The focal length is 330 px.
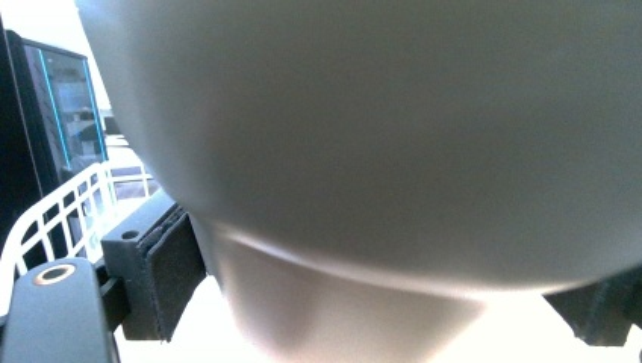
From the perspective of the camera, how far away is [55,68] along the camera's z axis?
1.21 m

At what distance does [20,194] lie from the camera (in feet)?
3.34

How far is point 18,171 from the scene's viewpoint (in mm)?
1007

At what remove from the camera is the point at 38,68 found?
3.495ft

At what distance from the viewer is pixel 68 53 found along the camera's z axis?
4.445 ft

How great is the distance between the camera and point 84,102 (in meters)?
1.50

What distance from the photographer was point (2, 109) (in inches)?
37.37

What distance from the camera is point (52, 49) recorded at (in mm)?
1200
